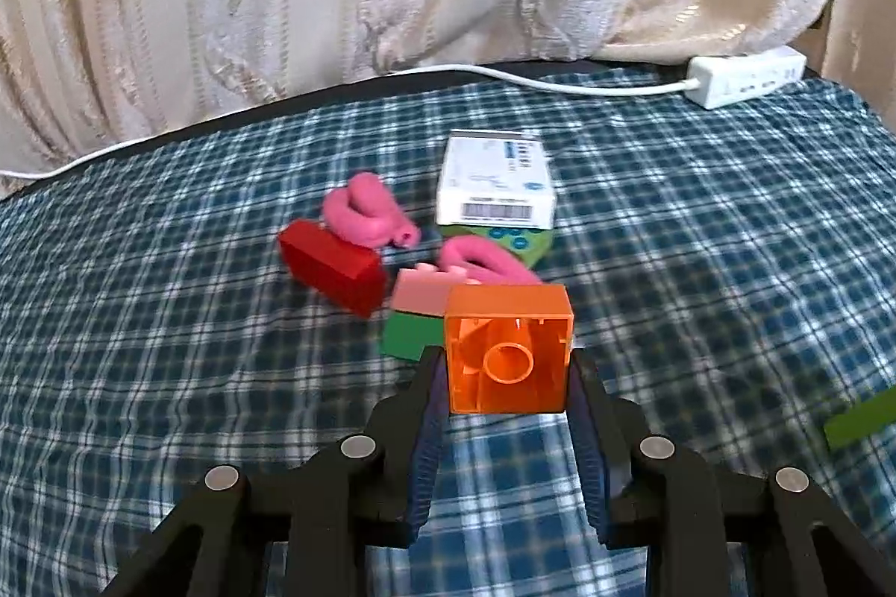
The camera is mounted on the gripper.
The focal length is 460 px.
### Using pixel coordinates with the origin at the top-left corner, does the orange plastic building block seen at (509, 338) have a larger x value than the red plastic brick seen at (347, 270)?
yes

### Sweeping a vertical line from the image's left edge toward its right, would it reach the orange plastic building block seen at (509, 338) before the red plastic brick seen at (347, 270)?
no

